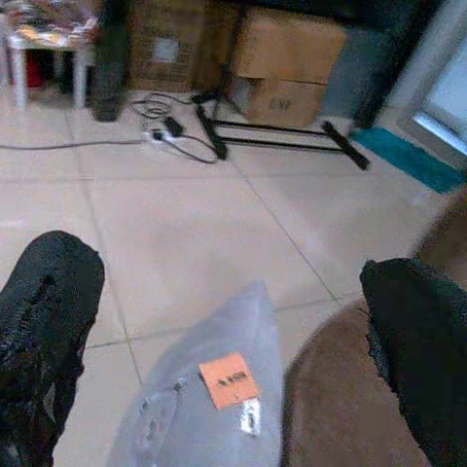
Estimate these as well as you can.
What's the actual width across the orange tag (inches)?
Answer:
1.7 inches
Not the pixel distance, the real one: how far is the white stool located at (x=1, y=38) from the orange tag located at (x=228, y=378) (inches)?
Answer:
55.7 inches
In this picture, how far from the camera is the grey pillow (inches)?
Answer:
14.0 inches
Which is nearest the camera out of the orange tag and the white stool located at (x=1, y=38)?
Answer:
the orange tag
